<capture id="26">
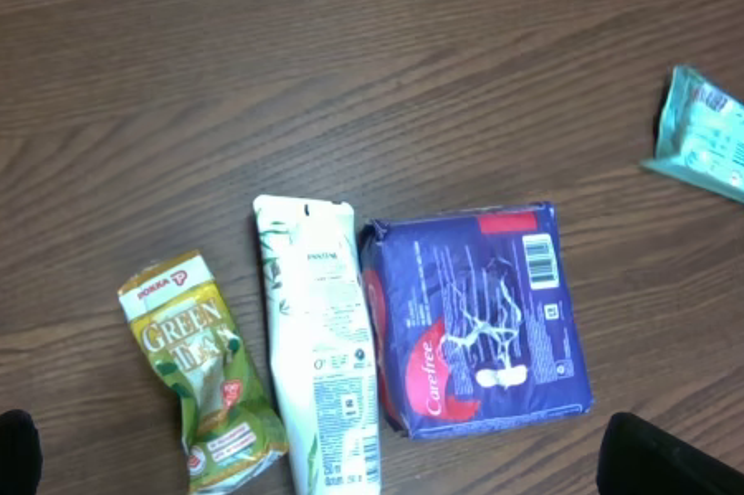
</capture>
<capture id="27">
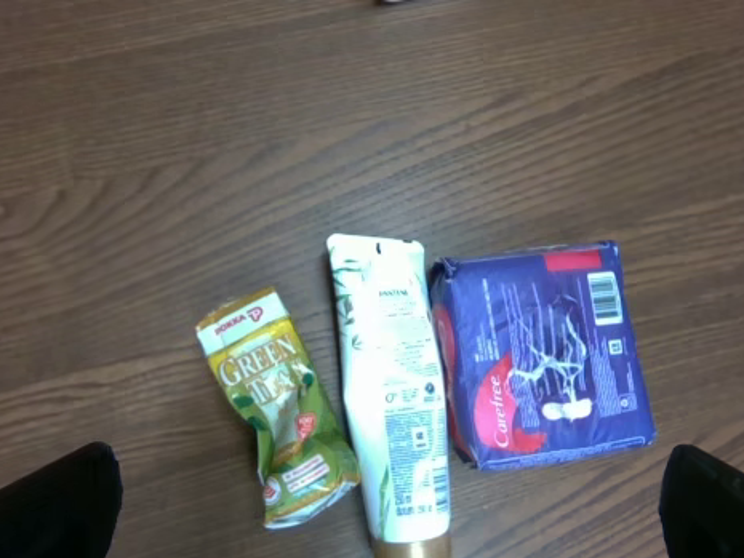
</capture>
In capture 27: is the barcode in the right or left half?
right
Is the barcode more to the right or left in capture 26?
right
